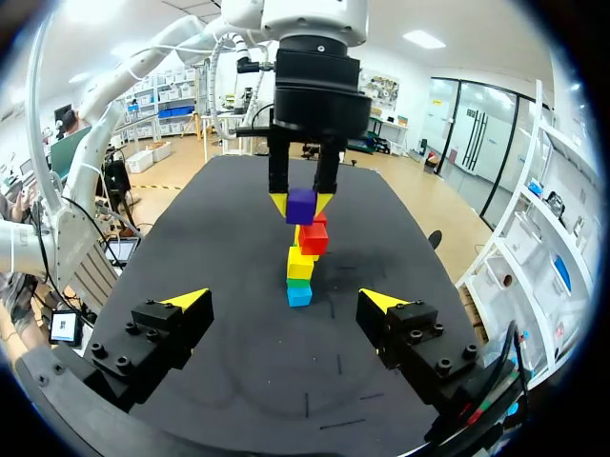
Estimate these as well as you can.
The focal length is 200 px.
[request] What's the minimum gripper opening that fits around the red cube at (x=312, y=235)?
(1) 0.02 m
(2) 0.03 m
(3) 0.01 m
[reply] 2
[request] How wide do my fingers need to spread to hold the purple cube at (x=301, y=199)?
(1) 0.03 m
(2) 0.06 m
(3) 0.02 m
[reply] 1
